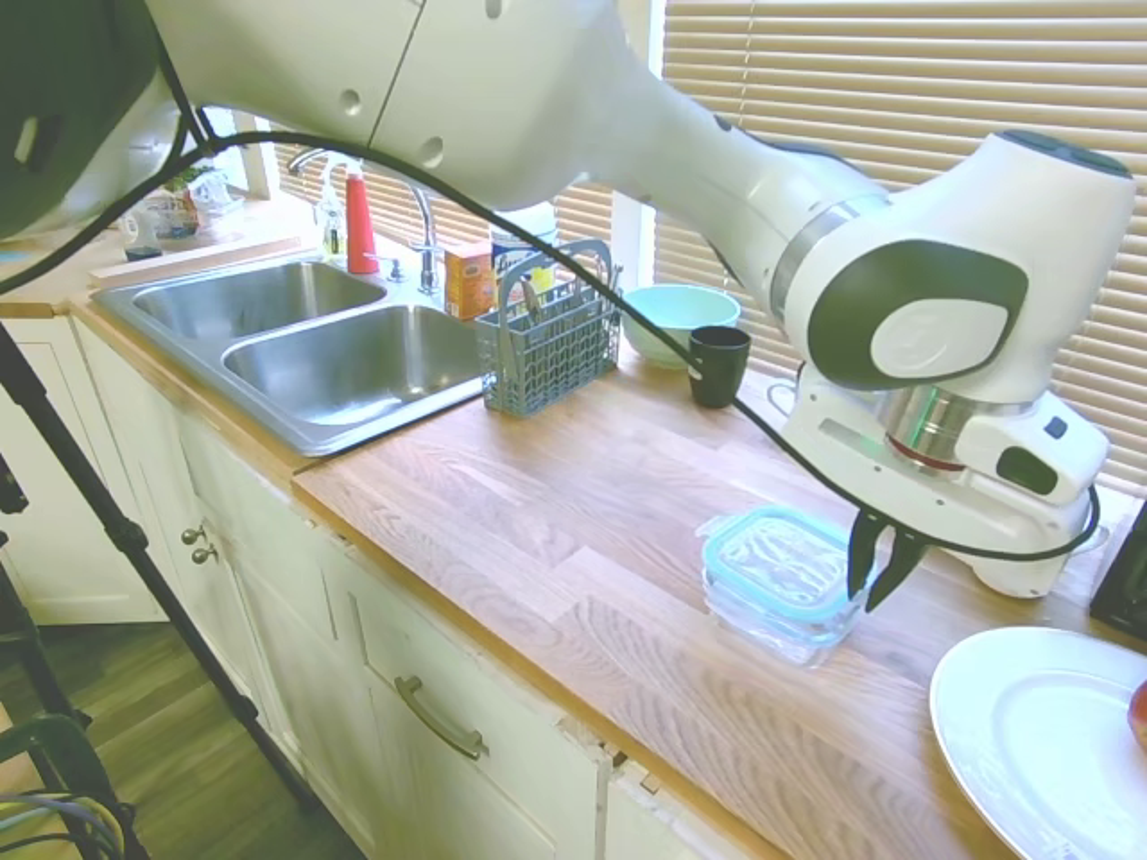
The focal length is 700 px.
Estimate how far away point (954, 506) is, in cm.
44.6
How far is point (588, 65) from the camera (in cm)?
24.7
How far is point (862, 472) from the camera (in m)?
0.487
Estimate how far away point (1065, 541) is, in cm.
39.9
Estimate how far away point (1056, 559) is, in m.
0.408
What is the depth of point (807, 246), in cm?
34.9
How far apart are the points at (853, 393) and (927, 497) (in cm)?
8.2
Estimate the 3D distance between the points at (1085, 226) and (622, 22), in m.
0.240
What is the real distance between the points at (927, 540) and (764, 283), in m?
0.227
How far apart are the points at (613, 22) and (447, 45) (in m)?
0.070
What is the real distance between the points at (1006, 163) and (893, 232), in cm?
6.7
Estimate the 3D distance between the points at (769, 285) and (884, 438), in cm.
15.9
